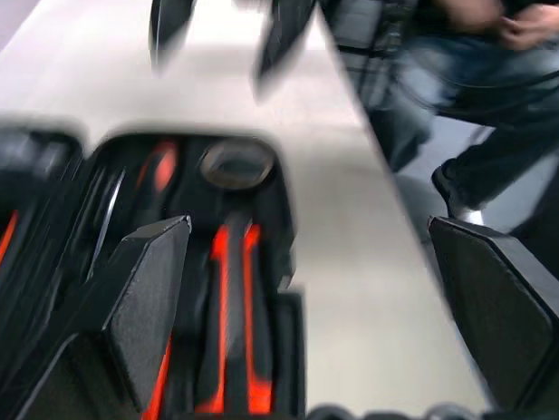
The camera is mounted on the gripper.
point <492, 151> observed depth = 92 cm
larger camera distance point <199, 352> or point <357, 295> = point <357, 295>
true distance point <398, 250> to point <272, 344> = 12 cm
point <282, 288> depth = 21 cm
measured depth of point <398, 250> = 26 cm
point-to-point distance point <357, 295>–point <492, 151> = 88 cm
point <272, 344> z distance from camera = 19 cm
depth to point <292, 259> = 22 cm
